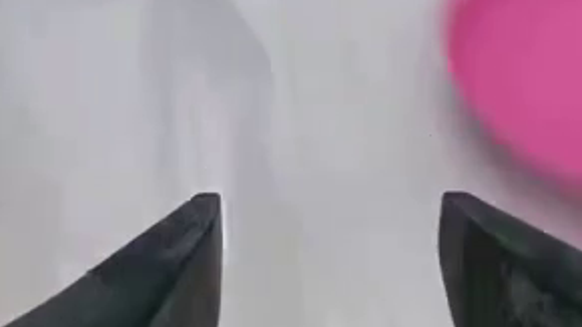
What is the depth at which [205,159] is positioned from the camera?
1.102 feet

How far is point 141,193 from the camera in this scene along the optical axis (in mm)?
327

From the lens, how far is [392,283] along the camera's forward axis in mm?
283

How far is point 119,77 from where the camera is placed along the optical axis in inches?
15.02

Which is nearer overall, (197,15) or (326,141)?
(326,141)

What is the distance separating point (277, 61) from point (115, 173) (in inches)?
4.39

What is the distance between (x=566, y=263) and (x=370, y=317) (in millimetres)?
203

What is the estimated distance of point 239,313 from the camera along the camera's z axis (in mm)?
283

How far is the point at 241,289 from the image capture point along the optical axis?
28.9cm

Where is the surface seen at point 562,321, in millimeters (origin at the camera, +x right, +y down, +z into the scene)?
(29, 17, 71)

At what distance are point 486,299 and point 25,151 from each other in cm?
31.7

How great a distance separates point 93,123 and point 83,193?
0.048 m

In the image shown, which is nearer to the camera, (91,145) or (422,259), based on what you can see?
(422,259)

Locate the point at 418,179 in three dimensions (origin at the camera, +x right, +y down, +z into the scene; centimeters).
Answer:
(6.0, 0.7, 31.2)

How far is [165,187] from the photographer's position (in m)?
0.328

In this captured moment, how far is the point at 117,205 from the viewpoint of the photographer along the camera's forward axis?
32.5cm

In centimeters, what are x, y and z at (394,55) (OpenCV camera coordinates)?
(5.8, -6.2, 36.5)

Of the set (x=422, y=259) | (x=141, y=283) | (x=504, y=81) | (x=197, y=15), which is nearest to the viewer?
(x=141, y=283)

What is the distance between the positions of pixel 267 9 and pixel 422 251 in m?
0.190

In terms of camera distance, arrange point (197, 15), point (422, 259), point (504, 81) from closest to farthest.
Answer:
point (422, 259)
point (504, 81)
point (197, 15)

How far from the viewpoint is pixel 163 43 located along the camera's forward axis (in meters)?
0.396

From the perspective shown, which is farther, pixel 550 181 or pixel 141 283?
pixel 550 181

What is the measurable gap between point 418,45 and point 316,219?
5.00 inches
